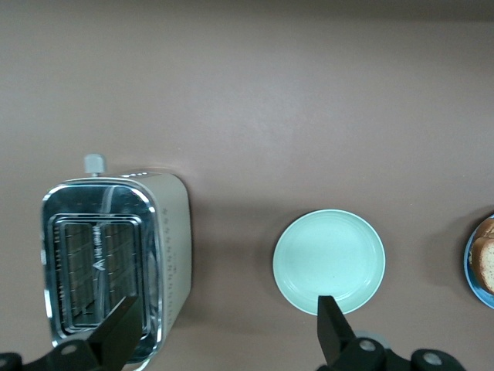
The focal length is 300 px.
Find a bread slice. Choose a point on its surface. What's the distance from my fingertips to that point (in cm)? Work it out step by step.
Where the fingertips would meet: pixel (230, 302), depth ≈ 16.4 cm
Bread slice: pixel (482, 249), depth ≈ 48.5 cm
Forward = object depth - fingertip depth = 48.5 - 16.4 = 32.1 cm
Right of the fingertips ≈ 39.2 cm
Down from the fingertips ≈ 3.6 cm
Total distance = √(forward² + right² + down²) = √(32.1² + 39.2² + 3.6²) = 50.8 cm
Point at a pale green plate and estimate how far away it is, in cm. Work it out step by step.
Pixel: (329, 251)
Opposite edges: (273, 262), (384, 262)
Span in pixels = 384 - 273 = 111 px
Physical span ≈ 19.8 cm
Depth = focal length × physical span / span in pixels = 300 × 19.8 / 111 = 53.5 cm
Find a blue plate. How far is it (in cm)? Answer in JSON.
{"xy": [479, 291], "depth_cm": 54.0}
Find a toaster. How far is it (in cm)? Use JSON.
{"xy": [117, 236], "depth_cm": 40.8}
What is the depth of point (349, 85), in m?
0.517
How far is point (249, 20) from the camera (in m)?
0.511
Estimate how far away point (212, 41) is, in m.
0.517
